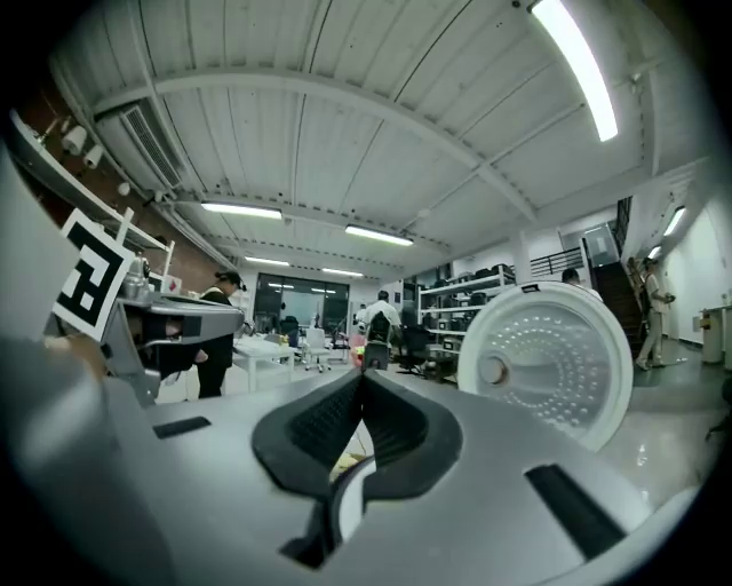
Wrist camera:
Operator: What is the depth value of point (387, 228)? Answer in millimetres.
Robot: 3148 millimetres
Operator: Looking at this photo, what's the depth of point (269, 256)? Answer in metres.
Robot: 4.259 metres
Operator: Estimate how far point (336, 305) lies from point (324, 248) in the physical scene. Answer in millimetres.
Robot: 1841 millimetres
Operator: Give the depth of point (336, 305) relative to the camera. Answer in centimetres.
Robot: 530.1 centimetres
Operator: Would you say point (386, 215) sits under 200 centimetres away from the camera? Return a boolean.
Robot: false
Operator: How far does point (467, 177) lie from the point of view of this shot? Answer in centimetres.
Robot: 162.6 centimetres
